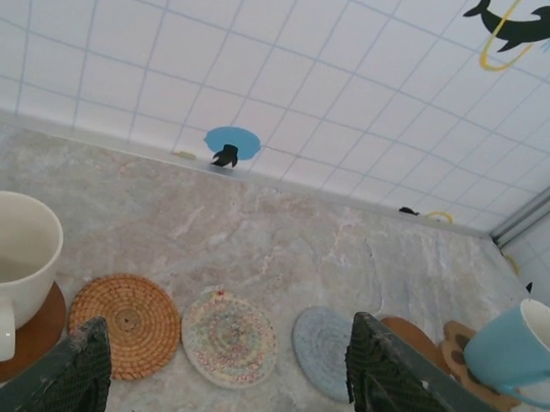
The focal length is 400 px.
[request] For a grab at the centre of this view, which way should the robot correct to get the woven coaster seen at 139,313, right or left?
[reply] left
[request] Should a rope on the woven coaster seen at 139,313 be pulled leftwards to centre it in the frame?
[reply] no
